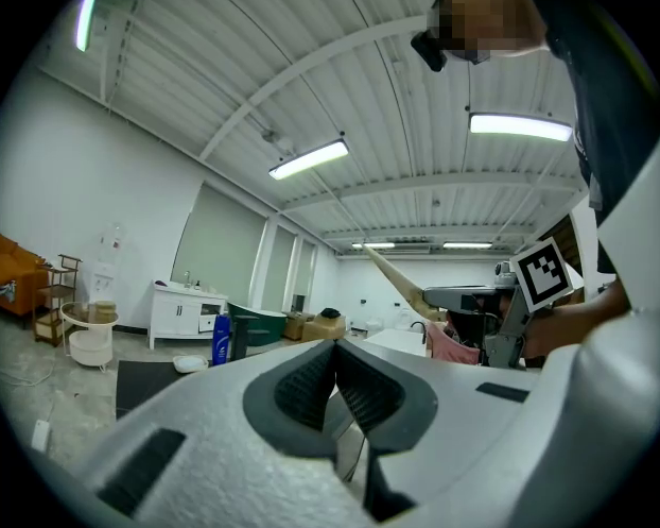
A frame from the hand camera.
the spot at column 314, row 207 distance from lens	3.5 m.
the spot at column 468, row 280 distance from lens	3.7 m.
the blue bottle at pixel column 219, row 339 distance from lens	0.5 m.
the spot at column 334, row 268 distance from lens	5.7 m.
